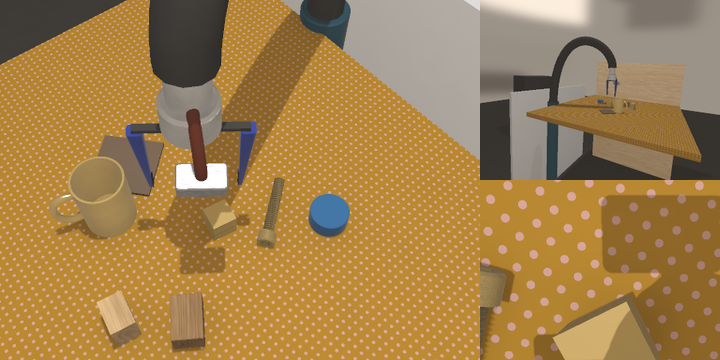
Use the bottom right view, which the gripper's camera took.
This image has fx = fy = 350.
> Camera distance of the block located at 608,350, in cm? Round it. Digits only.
15
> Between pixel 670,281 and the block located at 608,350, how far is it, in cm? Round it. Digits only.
5
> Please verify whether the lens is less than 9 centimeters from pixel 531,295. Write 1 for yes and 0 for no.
0
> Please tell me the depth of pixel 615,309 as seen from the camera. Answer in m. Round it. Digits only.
0.15
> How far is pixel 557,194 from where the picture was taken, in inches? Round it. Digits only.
7
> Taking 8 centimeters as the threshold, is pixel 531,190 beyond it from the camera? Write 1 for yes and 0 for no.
1
